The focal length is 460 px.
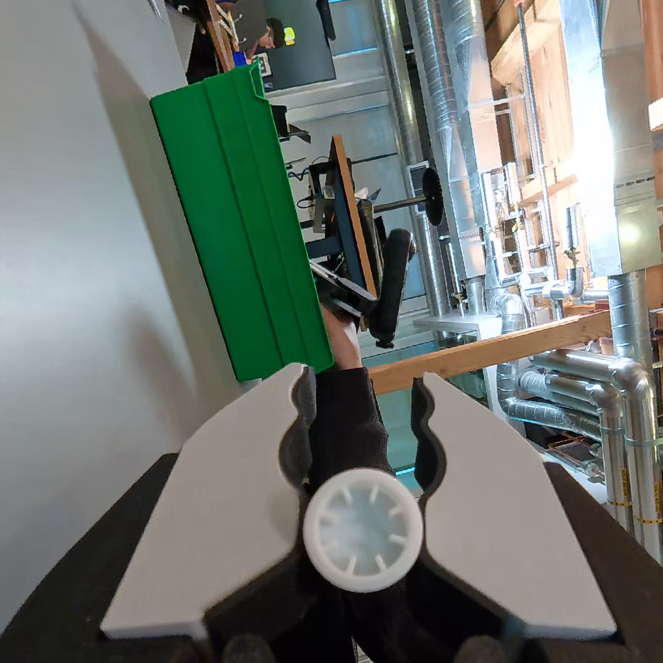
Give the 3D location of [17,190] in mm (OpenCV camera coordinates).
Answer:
(-111, -46, 184)

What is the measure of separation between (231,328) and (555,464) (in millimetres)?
418

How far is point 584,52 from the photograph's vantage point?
8.820 feet

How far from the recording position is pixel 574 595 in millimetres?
58

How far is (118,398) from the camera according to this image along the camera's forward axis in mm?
205

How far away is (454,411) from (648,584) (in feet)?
0.169

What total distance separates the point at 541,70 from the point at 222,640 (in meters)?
5.507

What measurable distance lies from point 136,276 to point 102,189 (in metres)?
0.046

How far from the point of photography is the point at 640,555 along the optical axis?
0.209 ft

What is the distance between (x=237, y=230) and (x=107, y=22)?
0.544 ft

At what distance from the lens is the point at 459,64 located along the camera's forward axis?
16.361 ft

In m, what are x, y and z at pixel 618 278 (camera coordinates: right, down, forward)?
(1.768, -0.294, 2.749)

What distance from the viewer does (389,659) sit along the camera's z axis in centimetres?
32.6

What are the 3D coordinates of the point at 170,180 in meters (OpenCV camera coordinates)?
(-0.141, -0.126, 0.452)

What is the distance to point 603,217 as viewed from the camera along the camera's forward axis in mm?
2740

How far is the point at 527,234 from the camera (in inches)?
190.87

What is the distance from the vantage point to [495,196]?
493.2cm
